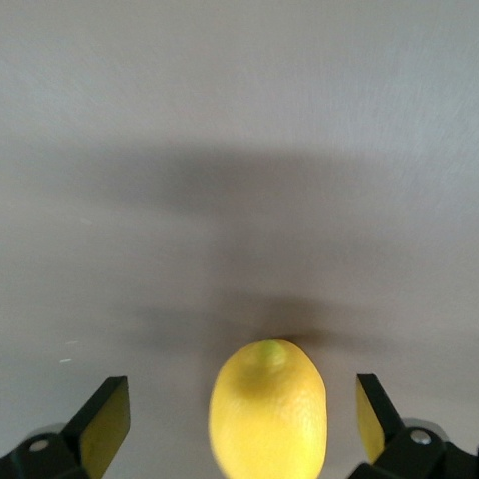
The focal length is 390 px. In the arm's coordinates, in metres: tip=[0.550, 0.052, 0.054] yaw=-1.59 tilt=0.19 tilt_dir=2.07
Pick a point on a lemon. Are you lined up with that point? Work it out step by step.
Lemon: at (267, 409)
Spot straight below the gripper: (259, 337)
Gap right in the image: about 0.008 m
Gap up in the image: about -0.022 m
Image right, in the arm's axes = (cos(yaw), sin(yaw)) = (cos(-1.59), sin(-1.59)) = (-0.019, -1.000)
Image up, in the arm's axes = (-sin(yaw), cos(yaw)) = (1.000, -0.019)
Move = gap right * image right + gap up * image up = 0.008 * (-0.019, -1.000) + (-0.022) * (1.000, -0.019) = (-0.022, -0.008) m
New position = tip + move = (0.550, 0.052) + (-0.022, -0.008) = (0.528, 0.044) m
Length of the move = sqrt((-0.022)^2 + (-0.008)^2) = 0.023 m
Lined up (within 0.02 m)? 0.023 >= 0.02, so no
